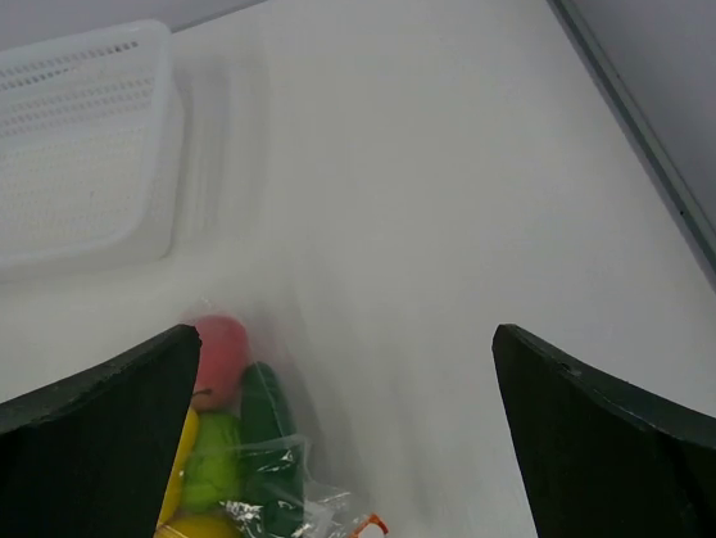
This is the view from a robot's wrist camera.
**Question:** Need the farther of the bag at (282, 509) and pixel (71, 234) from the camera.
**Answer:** pixel (71, 234)

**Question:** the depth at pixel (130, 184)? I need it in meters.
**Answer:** Pixel (130, 184) sits about 0.56 meters away.

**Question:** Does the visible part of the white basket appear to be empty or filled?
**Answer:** The visible part of the white basket appears to be empty.

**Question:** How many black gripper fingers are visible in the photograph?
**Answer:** Two gripper fingers.

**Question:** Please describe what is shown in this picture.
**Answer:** The picture shows a white surface with a white perforated plastic basket at the upper left and, at the lower left, a clear plastic bag of colourful items resembling fruit and vegetables, seen between the black fingers of a gripper.

